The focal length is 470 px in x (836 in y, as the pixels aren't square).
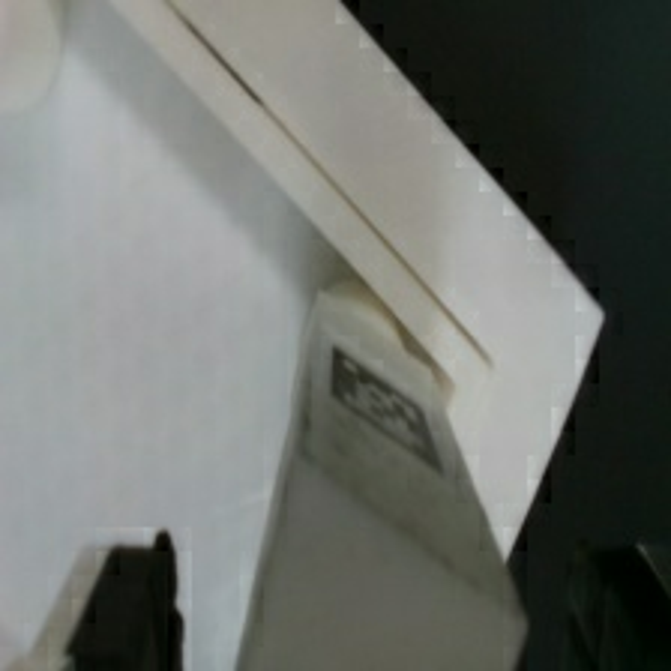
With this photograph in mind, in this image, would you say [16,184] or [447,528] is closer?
[447,528]

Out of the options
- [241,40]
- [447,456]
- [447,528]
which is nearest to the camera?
[447,528]

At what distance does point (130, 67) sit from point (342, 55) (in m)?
0.065

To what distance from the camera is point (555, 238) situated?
0.467 ft

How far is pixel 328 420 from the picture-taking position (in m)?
0.067

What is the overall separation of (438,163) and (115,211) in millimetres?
93

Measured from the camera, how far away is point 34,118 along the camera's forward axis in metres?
0.135

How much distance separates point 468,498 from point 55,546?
137mm

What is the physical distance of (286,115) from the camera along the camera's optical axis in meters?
0.111

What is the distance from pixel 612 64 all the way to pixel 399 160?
7.1cm

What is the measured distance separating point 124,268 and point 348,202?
0.072m

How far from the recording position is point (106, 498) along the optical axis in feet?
0.490

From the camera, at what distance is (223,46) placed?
10.9cm

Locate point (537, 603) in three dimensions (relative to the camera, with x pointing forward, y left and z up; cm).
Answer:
(15.7, -6.5, -5.1)

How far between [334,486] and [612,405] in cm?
12.7

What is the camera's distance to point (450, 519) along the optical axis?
6.6cm

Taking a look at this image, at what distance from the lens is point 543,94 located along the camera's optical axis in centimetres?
13.7

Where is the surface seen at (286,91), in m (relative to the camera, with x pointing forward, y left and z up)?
(0.111, 0.013, 0.031)

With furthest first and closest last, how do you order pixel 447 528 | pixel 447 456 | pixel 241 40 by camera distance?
pixel 241 40 → pixel 447 456 → pixel 447 528

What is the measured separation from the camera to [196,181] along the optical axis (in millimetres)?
138

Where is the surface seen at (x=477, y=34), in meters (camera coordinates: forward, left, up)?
(0.135, -0.039, 0.047)

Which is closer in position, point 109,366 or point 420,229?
point 420,229
